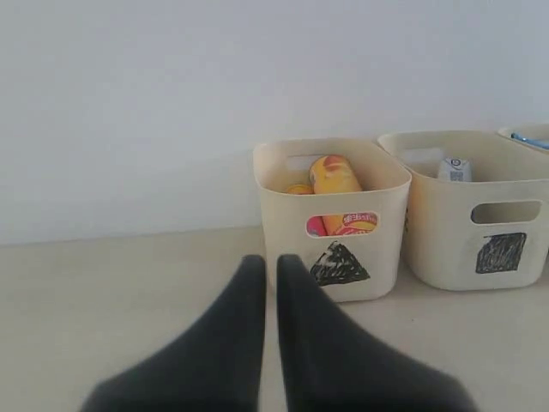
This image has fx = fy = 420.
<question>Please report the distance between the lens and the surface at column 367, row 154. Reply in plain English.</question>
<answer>Relative to the camera, the surface at column 367, row 154 sits at a depth of 0.613 metres.</answer>
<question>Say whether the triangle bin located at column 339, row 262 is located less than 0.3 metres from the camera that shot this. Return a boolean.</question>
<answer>false</answer>
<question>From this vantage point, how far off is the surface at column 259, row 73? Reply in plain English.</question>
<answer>Measured from the camera, the surface at column 259, row 73 is 0.610 metres away.</answer>
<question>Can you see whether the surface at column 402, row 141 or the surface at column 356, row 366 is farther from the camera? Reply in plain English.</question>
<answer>Checking the surface at column 402, row 141 against the surface at column 356, row 366, the farther from the camera turns out to be the surface at column 402, row 141.</answer>
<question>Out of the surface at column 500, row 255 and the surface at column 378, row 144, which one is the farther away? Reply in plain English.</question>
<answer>Between the surface at column 378, row 144 and the surface at column 500, row 255, the one that lies farther from the camera is the surface at column 378, row 144.</answer>
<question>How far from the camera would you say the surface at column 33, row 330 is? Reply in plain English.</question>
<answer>The camera is separated from the surface at column 33, row 330 by 0.456 metres.</answer>
